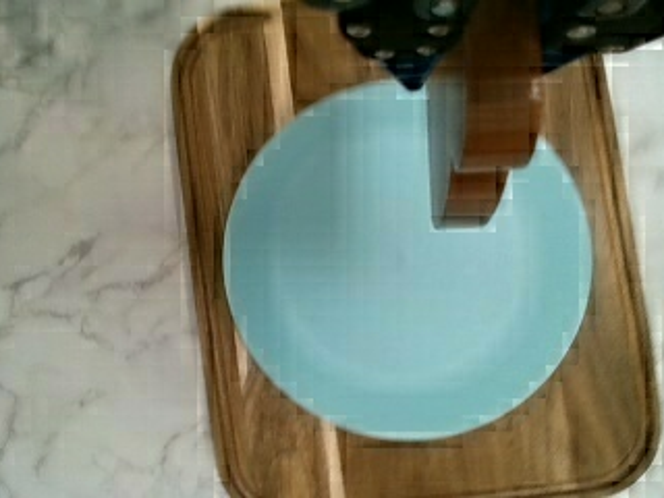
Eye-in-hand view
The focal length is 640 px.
Question: How far from the camera would you say the light blue plate at (380, 320) is (cm)?
Answer: The depth is 45.5 cm.

Question: Is point (30, 121) less than 33 cm from the camera?
Answer: No

Question: I'd like the distance from the camera to point (104, 133). [cm]
Answer: Around 49.9 cm.

Question: What's the depth to point (575, 125) (cm)?
Answer: 46.3 cm.

Question: I want to know how far point (9, 274) is from the camera. [cm]
Answer: 50.0 cm or so.

Question: What distance separates point (30, 121) from the light blue plate at (380, 320) (cm)?
Answer: I get 31.5 cm.

Question: What's the z-distance of point (604, 467) from the camera (cm)?
Answer: That's 44.8 cm.

